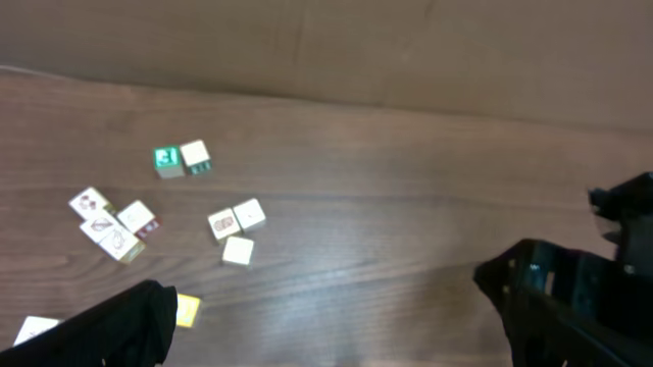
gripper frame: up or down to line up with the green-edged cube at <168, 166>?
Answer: Move the gripper down.
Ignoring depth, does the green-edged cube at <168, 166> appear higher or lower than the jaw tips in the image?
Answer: The green-edged cube at <168, 166> is higher in the image.
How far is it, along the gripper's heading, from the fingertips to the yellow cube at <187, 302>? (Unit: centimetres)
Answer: The yellow cube at <187, 302>: 20 centimetres.
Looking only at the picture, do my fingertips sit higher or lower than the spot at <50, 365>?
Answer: In the picture, the fingertips appear higher than the spot at <50, 365>.
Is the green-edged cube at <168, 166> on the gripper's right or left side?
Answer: Confirmed: left.
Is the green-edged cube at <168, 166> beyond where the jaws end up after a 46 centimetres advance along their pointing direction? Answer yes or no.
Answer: no
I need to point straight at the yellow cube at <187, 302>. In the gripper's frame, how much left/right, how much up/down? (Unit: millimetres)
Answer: Go 154 millimetres to the left and 202 millimetres down.
